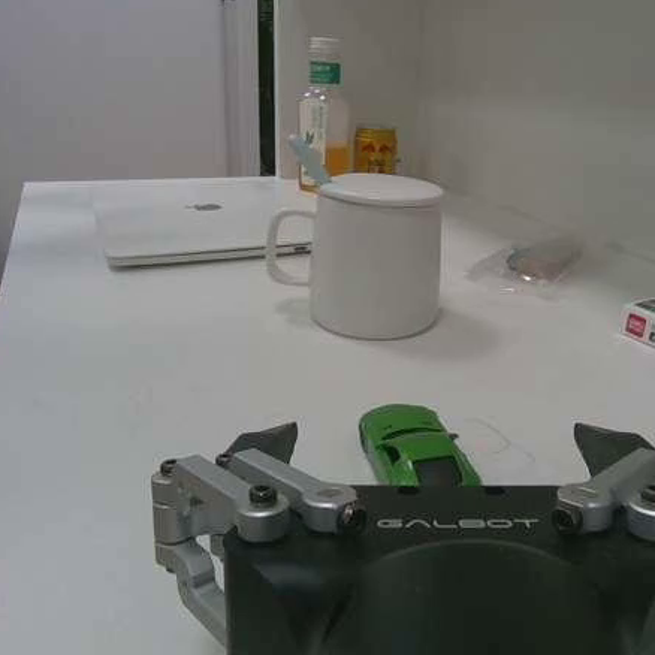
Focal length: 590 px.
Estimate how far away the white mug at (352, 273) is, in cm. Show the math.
True span: about 10.9 cm
Opposite edges: (351, 335), (355, 174)
Span in the image = sqrt((355 - 351)^2 + (335 - 174)^2) = 161 px
Distance = focal length * true span / span in the image = 590 * 10.9 / 161 = 39.9 cm
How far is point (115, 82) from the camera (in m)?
2.17
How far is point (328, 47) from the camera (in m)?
0.77
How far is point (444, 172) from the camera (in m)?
0.94
